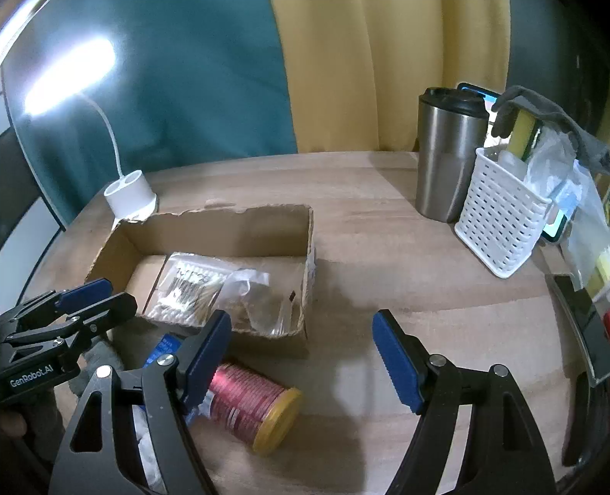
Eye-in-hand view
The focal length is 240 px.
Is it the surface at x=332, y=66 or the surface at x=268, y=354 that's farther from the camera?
The surface at x=332, y=66.
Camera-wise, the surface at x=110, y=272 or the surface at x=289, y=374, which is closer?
The surface at x=289, y=374.
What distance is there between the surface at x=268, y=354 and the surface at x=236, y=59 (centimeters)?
About 42.5 cm.
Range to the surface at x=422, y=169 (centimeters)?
About 25.5 cm.
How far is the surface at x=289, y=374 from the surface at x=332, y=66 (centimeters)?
About 40.7 cm.
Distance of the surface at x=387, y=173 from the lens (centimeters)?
About 36.8 cm.
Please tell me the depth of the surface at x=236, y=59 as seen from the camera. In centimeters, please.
About 29.3 cm.
